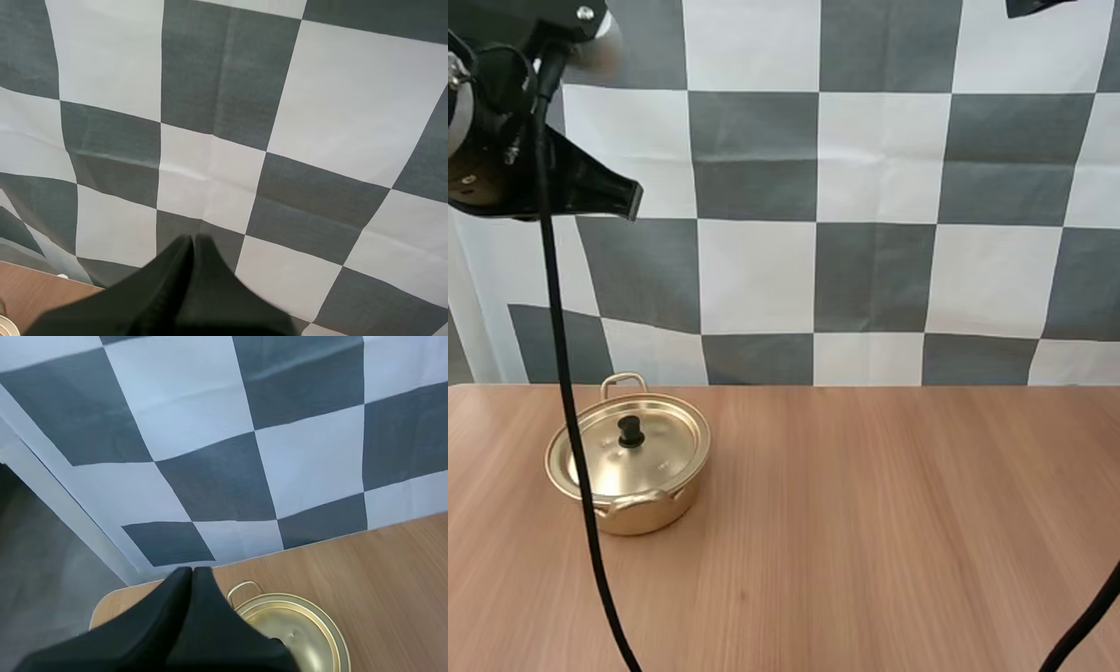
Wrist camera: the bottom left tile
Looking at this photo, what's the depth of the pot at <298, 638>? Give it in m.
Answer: roughly 0.380 metres
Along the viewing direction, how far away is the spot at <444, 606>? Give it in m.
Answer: roughly 0.404 metres
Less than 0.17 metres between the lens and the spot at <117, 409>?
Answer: no
